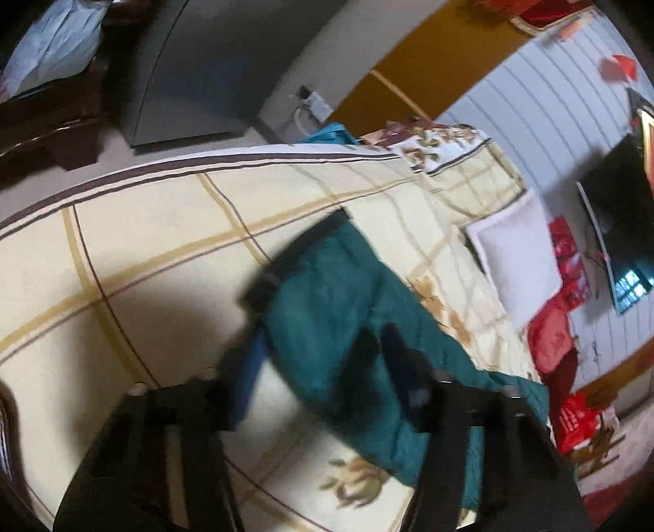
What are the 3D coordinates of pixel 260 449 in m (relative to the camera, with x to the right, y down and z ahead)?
(-0.022, 0.064, 0.070)

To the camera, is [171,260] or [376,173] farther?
[376,173]

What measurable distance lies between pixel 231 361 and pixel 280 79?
4.370 ft

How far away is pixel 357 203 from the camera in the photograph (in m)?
0.193

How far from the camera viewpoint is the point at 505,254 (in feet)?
1.664

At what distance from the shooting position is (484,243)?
0.519 meters

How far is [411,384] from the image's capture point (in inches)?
2.96

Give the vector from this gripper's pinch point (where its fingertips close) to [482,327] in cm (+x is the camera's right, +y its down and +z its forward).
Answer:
(19.9, 4.2, 13.5)

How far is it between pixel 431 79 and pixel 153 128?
1078mm

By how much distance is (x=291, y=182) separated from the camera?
15.6cm

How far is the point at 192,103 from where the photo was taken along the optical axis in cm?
73.8

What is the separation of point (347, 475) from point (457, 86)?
3.560ft

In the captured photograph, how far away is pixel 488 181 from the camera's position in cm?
57.7

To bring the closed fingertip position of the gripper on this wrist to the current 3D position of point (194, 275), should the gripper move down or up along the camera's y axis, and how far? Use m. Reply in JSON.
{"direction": "up", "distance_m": 0.032}

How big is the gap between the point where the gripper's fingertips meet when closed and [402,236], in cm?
12.7

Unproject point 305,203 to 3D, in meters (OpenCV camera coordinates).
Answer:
(-0.012, -0.040, 0.155)

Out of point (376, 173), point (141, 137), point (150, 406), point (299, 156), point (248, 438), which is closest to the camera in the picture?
point (150, 406)

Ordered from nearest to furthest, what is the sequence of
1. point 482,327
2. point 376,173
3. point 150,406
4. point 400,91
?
point 150,406, point 376,173, point 482,327, point 400,91

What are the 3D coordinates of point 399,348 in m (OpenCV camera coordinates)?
(0.030, 0.032, 0.092)

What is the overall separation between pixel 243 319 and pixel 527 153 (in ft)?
3.597

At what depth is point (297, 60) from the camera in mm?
925

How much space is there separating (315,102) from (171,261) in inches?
45.41

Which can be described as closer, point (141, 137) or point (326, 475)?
point (326, 475)

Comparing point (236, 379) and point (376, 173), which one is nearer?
point (236, 379)

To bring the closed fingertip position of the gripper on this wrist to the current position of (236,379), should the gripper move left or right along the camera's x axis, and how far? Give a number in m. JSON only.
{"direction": "left", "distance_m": 0.026}

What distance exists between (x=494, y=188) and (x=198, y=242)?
0.758 meters

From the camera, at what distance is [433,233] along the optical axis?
0.863ft
